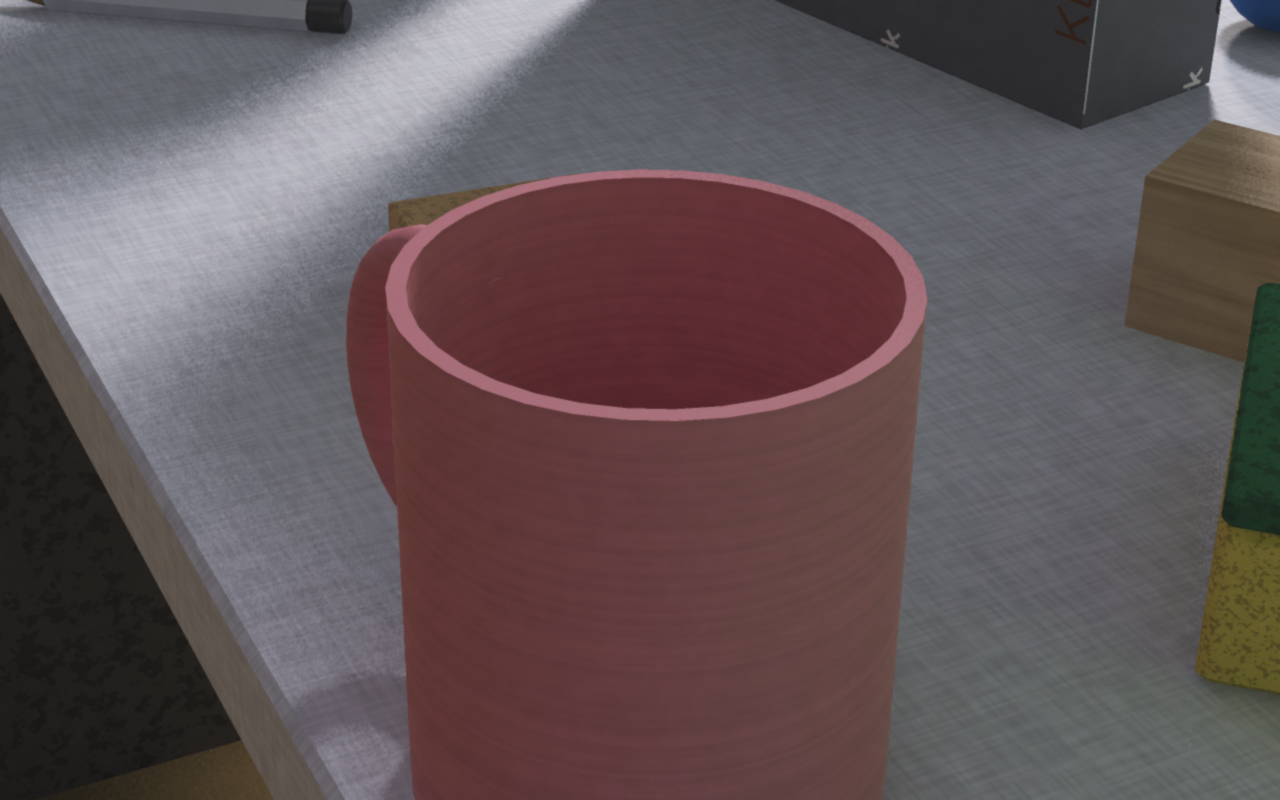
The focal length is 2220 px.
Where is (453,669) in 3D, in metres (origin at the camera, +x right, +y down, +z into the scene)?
(-0.028, 0.041, 0.334)

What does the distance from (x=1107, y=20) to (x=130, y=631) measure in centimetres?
87.5

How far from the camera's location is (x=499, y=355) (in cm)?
36.8

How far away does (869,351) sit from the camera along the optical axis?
35.3 cm

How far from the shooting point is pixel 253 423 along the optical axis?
1.544ft

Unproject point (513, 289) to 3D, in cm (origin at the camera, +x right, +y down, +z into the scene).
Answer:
(-2.1, -1.8, 36.4)

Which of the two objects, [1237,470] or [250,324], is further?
[250,324]

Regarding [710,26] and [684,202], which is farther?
[710,26]

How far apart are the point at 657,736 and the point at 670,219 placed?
0.090m

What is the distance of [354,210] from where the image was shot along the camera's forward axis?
0.561m

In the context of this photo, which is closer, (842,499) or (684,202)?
(842,499)

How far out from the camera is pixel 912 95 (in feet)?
2.066

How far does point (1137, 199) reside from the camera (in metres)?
0.572

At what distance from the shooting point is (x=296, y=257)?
538mm

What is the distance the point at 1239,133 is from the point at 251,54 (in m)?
0.290

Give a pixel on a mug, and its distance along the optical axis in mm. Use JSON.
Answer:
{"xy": [644, 528], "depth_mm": 305}

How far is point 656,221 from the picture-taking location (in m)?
0.366

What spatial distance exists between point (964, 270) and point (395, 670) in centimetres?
20.1
